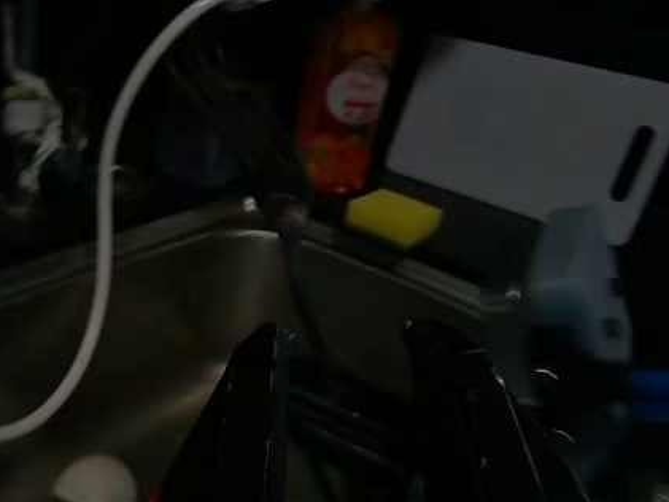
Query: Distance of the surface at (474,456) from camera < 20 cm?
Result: Yep
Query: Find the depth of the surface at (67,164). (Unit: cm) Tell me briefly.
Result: Looks like 47.8 cm.
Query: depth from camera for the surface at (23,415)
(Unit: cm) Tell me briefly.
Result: That's 49.6 cm.
